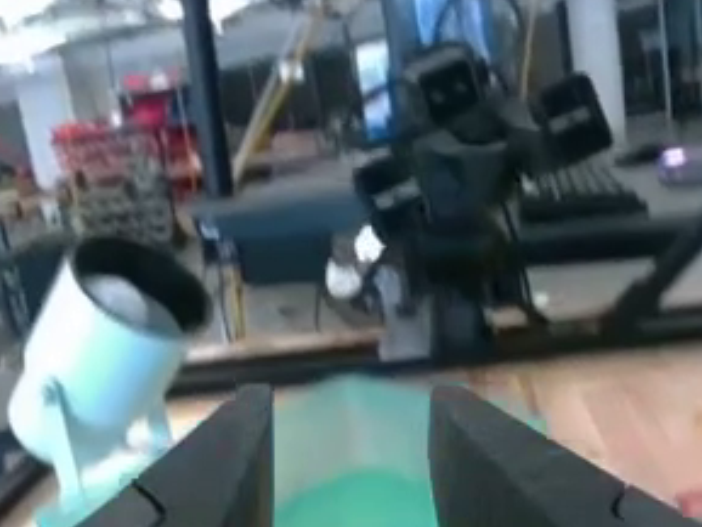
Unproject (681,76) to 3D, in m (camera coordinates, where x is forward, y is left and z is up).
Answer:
(3.344, -1.334, 0.760)

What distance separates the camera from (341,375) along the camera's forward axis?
1.909 ft

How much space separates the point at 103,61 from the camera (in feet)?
12.062

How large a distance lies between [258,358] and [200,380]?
0.054 metres

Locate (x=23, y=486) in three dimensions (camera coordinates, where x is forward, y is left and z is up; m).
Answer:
(0.495, 0.216, -0.147)

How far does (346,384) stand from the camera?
1.830 feet

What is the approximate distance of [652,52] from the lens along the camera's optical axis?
3312 mm

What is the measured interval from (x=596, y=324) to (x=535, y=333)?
4.5 cm

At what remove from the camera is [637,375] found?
513 millimetres

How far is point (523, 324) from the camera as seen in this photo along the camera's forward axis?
0.625 m

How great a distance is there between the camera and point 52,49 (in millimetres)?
3633

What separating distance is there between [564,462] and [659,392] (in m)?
0.442

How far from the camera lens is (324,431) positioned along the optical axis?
500mm

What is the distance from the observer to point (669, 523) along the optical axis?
6.9cm

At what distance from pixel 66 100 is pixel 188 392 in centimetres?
344.7

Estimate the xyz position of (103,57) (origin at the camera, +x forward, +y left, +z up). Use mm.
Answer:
(3674, 1187, 983)

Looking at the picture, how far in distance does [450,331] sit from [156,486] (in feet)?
1.848
